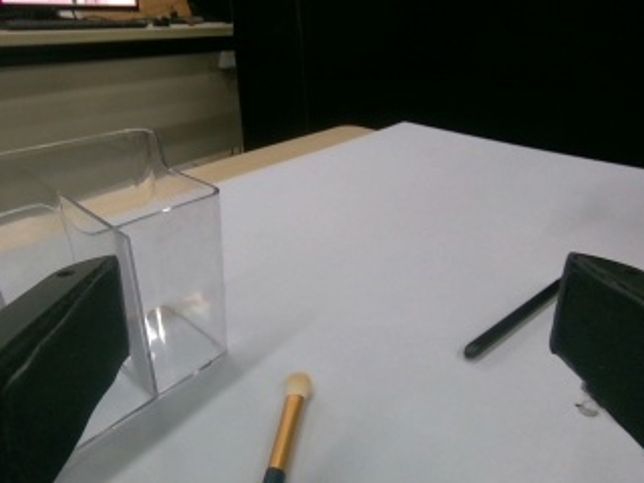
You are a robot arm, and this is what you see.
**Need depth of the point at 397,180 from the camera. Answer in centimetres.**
Approximately 44.0 cm.

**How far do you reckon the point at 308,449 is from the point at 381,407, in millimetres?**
Approximately 38 mm.

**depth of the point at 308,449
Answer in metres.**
Approximately 0.171 m.

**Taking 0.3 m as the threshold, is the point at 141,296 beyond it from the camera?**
No.

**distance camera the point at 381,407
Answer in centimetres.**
Approximately 19.2 cm.

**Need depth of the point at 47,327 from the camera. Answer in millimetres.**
Approximately 62 mm.

